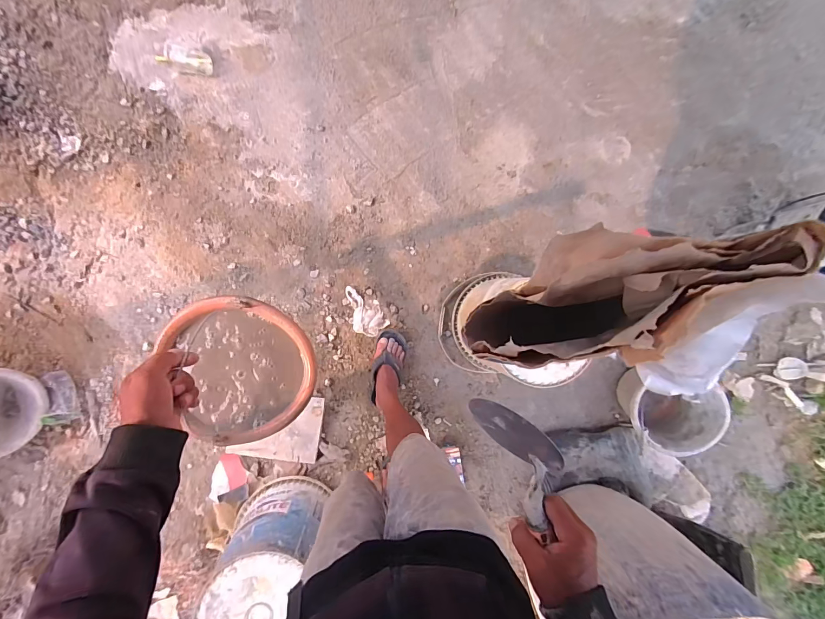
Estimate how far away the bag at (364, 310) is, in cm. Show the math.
Endpoints: (346, 286), (375, 336)
Real size: about 19.1 cm
Size in the image = sqrt((375 - 346)^2 + (336 - 286)^2) = 58 px
Focal length: about 360 px
Distance from the camera = focal length * real size / size in the image = 360 * 19.1 / 58 = 118.6 cm
